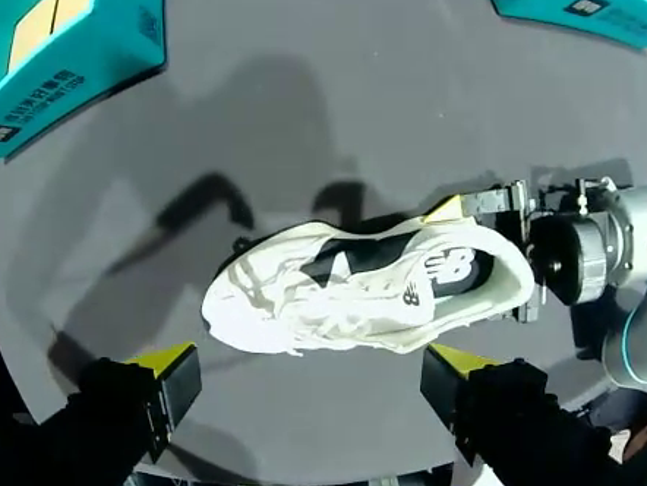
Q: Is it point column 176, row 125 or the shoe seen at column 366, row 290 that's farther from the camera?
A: point column 176, row 125
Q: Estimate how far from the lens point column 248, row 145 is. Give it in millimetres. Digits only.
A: 292
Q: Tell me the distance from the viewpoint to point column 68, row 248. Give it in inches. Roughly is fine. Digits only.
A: 13
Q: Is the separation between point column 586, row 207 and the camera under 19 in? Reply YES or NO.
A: YES.
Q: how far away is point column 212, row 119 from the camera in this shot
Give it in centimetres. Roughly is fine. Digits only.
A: 29
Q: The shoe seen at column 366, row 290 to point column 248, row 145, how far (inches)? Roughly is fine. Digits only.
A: 7
